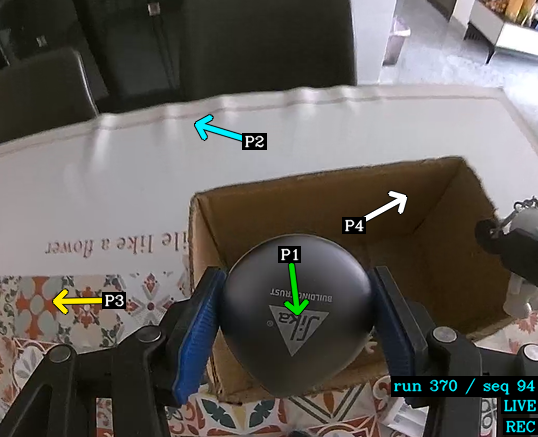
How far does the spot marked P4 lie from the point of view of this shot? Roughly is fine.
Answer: 28 cm
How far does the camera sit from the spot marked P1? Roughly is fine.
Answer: 10 cm
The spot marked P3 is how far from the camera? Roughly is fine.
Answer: 35 cm
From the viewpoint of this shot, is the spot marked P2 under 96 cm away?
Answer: Yes
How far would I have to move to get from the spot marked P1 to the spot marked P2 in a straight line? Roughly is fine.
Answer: 45 cm
